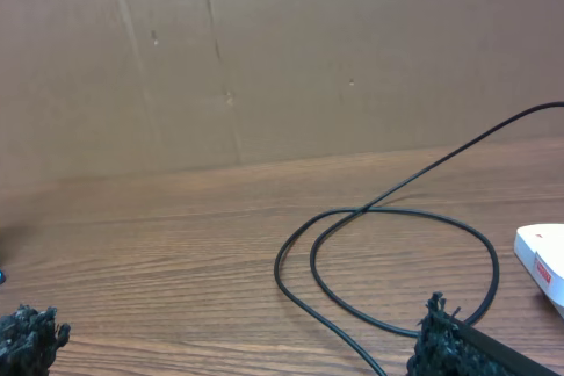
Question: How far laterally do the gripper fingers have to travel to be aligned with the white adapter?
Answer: Right by 0.233 m.

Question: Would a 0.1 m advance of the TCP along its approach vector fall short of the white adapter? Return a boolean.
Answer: True

